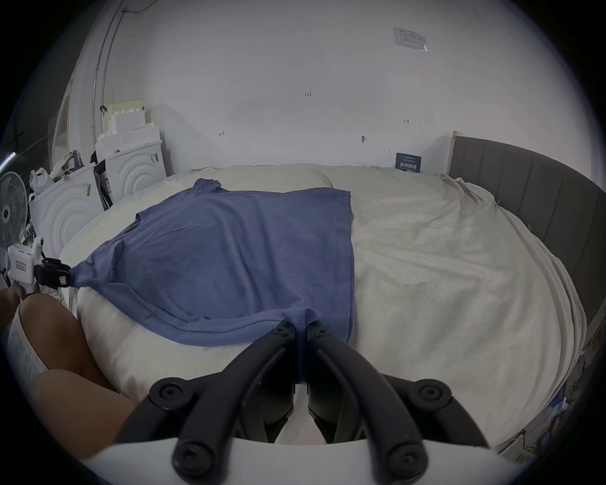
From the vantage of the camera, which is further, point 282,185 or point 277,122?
point 277,122

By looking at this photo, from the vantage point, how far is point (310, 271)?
0.764ft

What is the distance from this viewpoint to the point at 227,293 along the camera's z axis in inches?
8.05

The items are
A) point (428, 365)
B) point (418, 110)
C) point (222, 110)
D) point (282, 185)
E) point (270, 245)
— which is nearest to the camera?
point (428, 365)

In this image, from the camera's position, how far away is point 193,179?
2.735 feet

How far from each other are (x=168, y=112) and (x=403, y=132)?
1881 millimetres

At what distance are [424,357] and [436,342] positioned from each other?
26 mm

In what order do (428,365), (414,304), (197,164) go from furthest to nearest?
(197,164) → (414,304) → (428,365)

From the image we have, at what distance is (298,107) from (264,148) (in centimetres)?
35.9

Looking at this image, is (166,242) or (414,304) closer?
(414,304)

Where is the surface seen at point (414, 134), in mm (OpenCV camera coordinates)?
(700, -681, 849)

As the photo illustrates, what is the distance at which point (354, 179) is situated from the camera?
2.064 ft

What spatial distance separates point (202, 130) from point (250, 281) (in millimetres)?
1452

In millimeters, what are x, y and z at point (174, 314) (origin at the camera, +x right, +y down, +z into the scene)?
(-161, 89, 175)

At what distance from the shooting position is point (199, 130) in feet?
3.550

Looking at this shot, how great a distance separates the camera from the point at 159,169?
1114 millimetres

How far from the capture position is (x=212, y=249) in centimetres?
27.0

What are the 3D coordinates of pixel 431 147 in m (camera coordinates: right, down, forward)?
(0.832, -0.617, 0.858)

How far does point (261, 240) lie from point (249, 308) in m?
0.123

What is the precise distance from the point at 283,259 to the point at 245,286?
0.066 metres

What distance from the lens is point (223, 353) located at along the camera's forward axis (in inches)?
5.80

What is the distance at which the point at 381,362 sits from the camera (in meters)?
0.136

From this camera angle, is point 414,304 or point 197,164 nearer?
point 414,304
